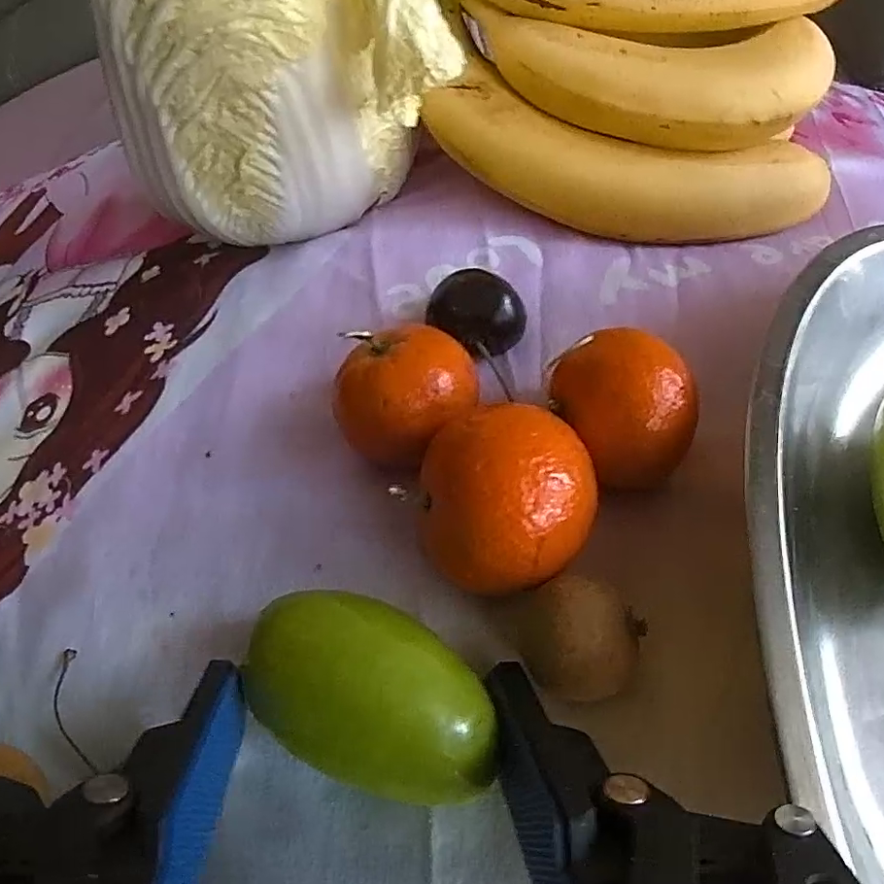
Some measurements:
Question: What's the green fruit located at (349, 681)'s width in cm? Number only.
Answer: 3.4

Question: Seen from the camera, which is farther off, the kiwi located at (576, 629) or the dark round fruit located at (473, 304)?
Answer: dark round fruit

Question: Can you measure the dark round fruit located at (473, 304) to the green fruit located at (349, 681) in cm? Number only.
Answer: 10.6

